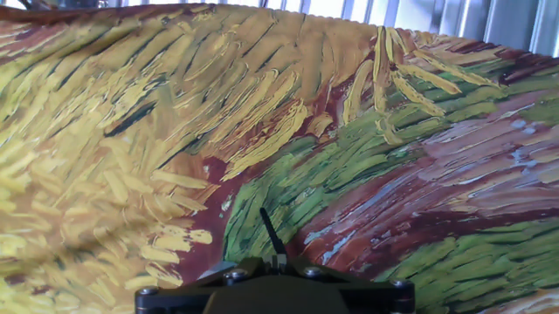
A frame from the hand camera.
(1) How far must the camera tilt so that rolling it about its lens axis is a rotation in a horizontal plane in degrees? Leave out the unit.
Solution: 8
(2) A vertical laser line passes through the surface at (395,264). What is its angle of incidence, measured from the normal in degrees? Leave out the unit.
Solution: 0
